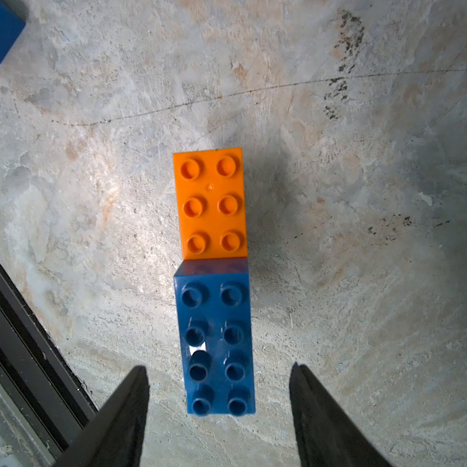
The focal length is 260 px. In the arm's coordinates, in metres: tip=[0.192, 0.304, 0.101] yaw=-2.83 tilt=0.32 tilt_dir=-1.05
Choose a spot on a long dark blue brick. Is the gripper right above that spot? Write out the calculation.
Long dark blue brick: pixel (215, 323)
Spot straight below the gripper: (215, 350)
Offset right in the image ≈ 0.000 m
Offset up in the image ≈ 0.012 m
Image right, in the arm's axes = (cos(yaw), sin(yaw)) = (cos(-2.83), sin(-2.83)) = (-0.952, -0.307)
Image up, in the arm's axes = (-sin(yaw), cos(yaw)) = (0.307, -0.952)
Move = offset right × image right + offset up × image up = 0.000 × (-0.952, -0.307) + 0.012 × (0.307, -0.952) = (0.004, -0.011) m
Goal = tip + move = (0.192, 0.304) + (0.004, -0.011) = (0.196, 0.293) m
Length of the move = √(0.004² + (-0.011)²) = 0.012 m
Lined up (within 0.02 m)? 0.012 < 0.02, so yes
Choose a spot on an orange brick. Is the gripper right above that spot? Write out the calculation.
Orange brick: pixel (211, 202)
Spot straight below the gripper: (215, 350)
Offset right in the image ≈ -0.004 m
Offset up in the image ≈ 0.058 m
Image right, in the arm's axes = (cos(yaw), sin(yaw)) = (cos(-2.83), sin(-2.83)) = (-0.952, -0.307)
Image up, in the arm's axes = (-sin(yaw), cos(yaw)) = (0.307, -0.952)
Move = offset right × image right + offset up × image up = -0.004 × (-0.952, -0.307) + 0.058 × (0.307, -0.952) = (0.022, -0.054) m
Goal = tip + move = (0.192, 0.304) + (0.022, -0.054) = (0.214, 0.250) m
Length of the move = √(0.022² + (-0.054)²) = 0.058 m
Lined up (within 0.02 m)? 0.058 ≥ 0.02, so no
